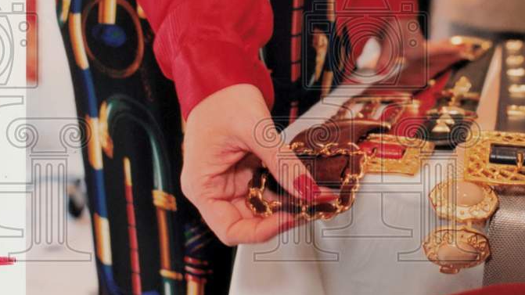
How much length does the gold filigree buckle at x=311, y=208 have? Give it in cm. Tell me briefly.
12cm.
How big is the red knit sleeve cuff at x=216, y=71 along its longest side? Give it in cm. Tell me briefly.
10cm, roughly.
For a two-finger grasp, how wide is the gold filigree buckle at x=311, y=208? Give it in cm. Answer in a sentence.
I'd say 8cm.
